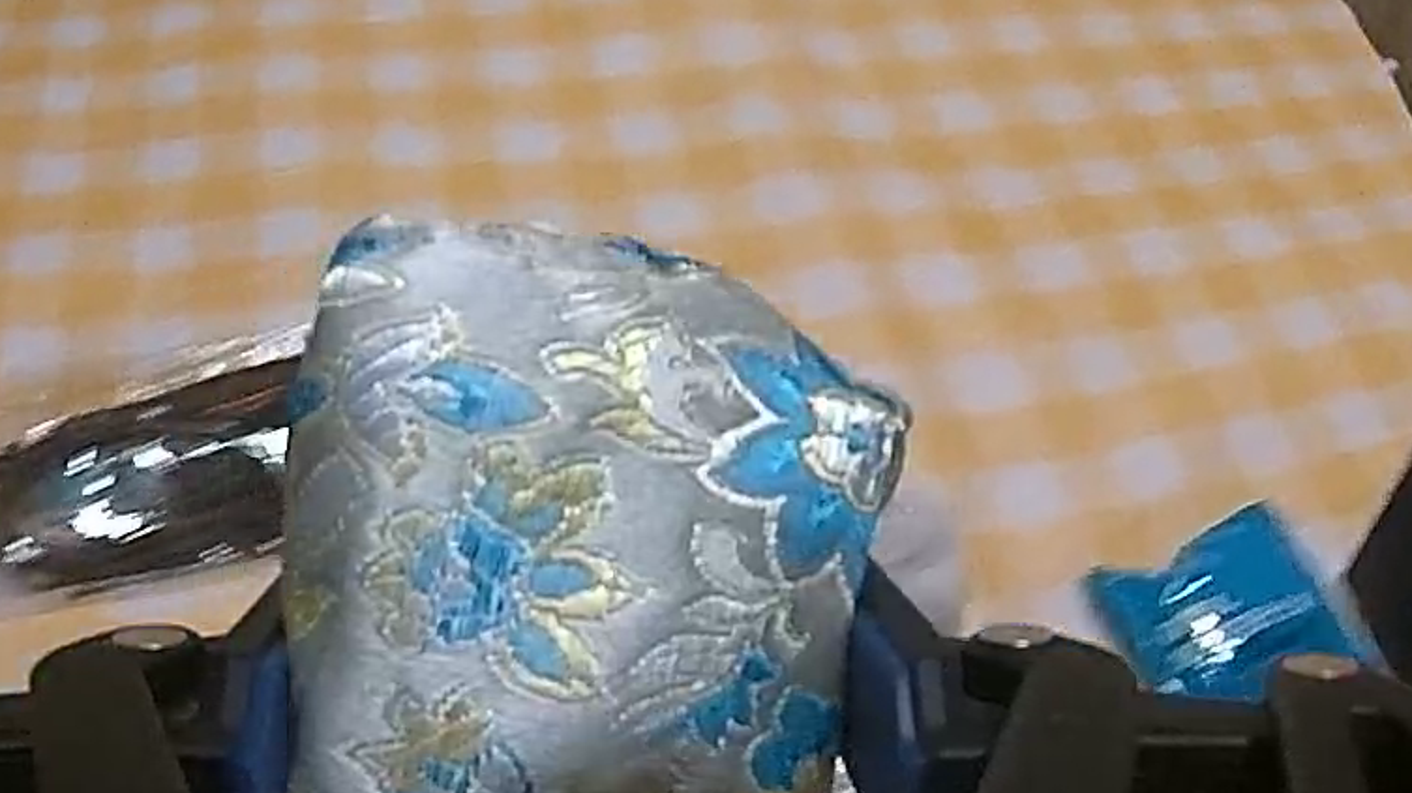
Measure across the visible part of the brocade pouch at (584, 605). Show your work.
Physical size ≈ 5.0 cm
Opposite edges: (281, 580), (856, 628)
Apparent size = √((856 − 281)² + (628 − 580)²) = 577 px
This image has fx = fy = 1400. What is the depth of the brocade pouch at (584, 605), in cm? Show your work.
Distance = focal length × physical size ÷ apparent size = 1400 × 5.0 ÷ 577 = 12.1 cm
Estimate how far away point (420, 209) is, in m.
0.435
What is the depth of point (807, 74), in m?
0.494
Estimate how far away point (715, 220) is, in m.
0.442
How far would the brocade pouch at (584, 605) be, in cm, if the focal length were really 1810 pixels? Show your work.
Distance = focal length × physical size ÷ apparent size = 1810 × 5.0 ÷ 577 = 15.7 cm
